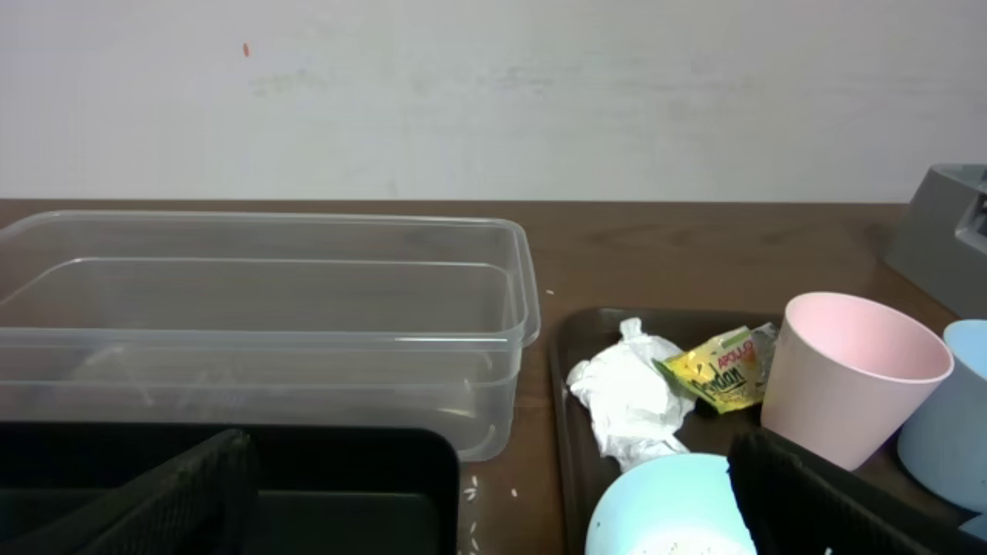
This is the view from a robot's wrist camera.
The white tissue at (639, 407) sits 9 inches from the gripper's fingertips.
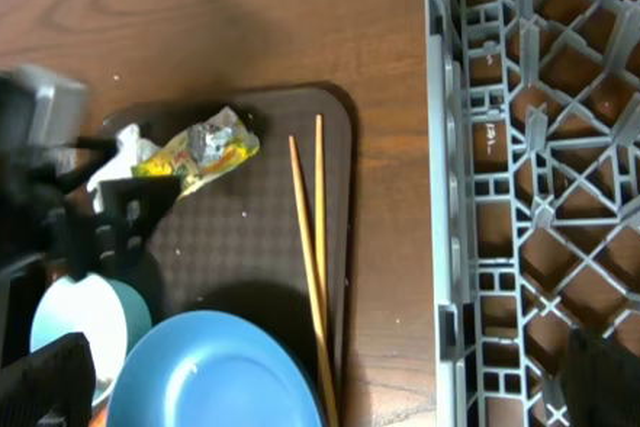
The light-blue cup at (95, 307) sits 17 inches from the gripper's fingertips.
